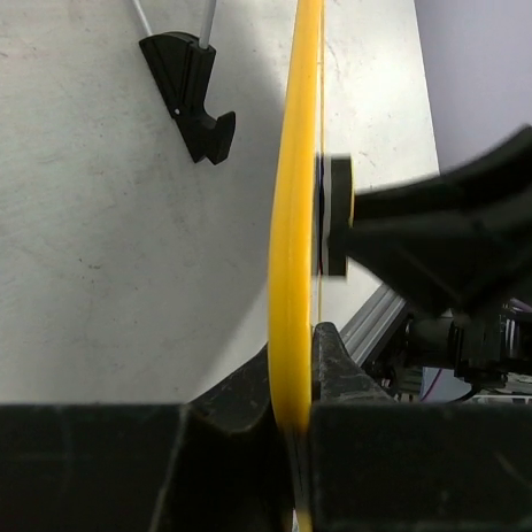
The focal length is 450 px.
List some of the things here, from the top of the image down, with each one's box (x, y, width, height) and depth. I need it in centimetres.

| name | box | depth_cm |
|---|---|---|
| black plastic part | [139, 32, 97, 132] | 24.4 |
| black plastic part | [324, 156, 30, 121] | 24.4 |

